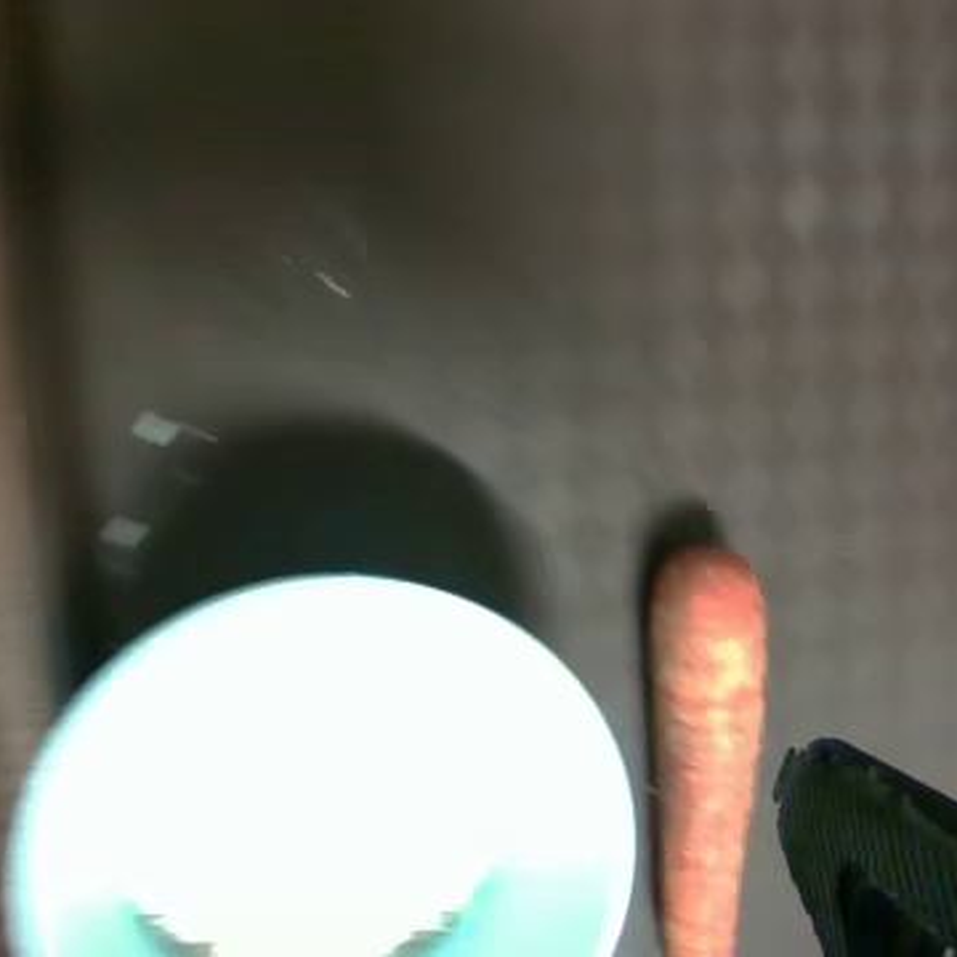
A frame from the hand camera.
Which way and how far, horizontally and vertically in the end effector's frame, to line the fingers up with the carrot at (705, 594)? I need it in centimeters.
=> 7.9cm right, then 4.2cm down
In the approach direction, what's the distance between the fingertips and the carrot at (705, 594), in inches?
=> 3.9in
